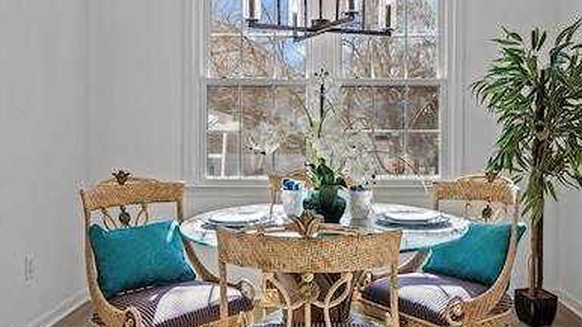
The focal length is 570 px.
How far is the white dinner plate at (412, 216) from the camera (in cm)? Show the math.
Edge pixels: (382, 215), (441, 215)
Real size ≈ 26.3 cm
Apparent size = 441 − 382 = 59 px
Depth = focal length × real size ÷ apparent size = 570 × 26.3 ÷ 59 = 254.1 cm
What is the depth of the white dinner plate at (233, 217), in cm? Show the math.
Edge pixels: (208, 215), (266, 218)
Real size ≈ 25.8 cm
Apparent size = √((266 − 208)² + (218 − 215)²) = 58 px
Depth = focal length × real size ÷ apparent size = 570 × 25.8 ÷ 58 = 253.6 cm
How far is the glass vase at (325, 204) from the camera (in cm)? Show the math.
Edge pixels: (304, 204), (346, 204)
Real size ≈ 17.3 cm
Apparent size = 346 − 304 = 42 px
Depth = focal length × real size ÷ apparent size = 570 × 17.3 ÷ 42 = 234.8 cm
